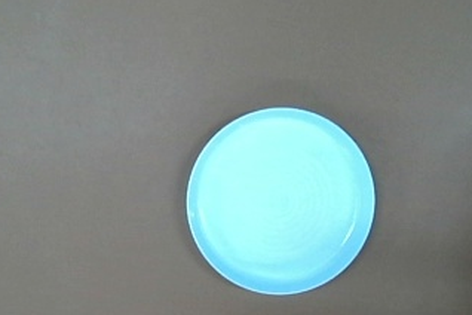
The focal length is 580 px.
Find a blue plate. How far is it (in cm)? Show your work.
Location: (282, 198)
Opposite edges: (186, 201), (374, 201)
Size in the image = 374 - 186 = 188 px
Physical size ~ 18.7 cm
Depth = focal length * physical size / size in the image = 580 * 18.7 / 188 = 57.7 cm
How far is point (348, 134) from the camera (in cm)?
57.8
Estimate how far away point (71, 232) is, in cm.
60.6
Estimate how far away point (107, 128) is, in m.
0.590
